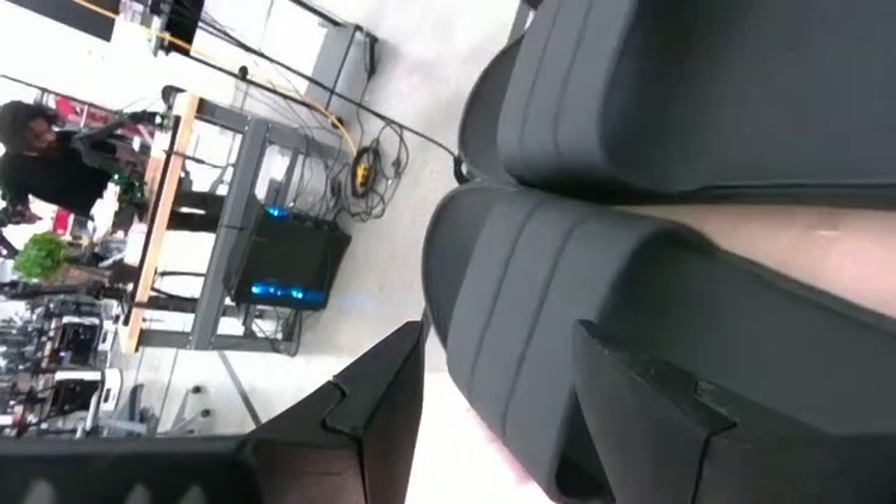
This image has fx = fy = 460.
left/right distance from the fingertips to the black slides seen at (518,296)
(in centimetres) Around 1.2 cm right.
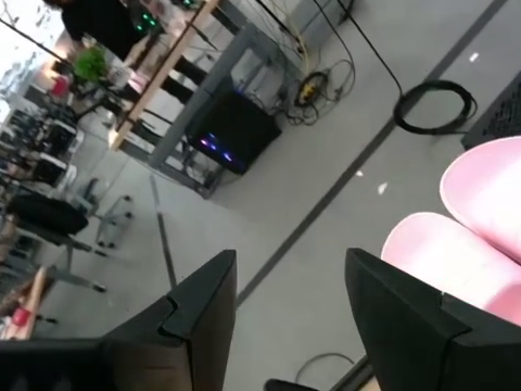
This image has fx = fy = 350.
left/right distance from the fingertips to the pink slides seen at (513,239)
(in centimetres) Around 16.1 cm right.
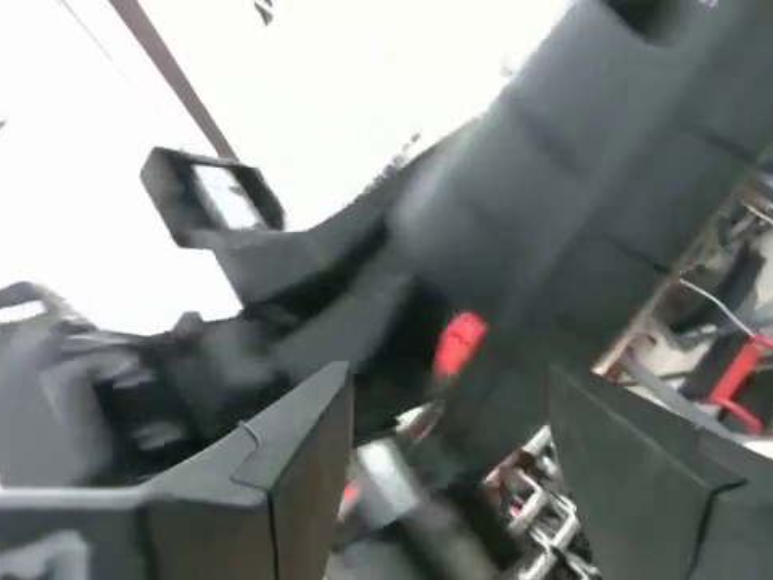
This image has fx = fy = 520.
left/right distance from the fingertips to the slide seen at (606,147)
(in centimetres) Around 3.1 cm right.
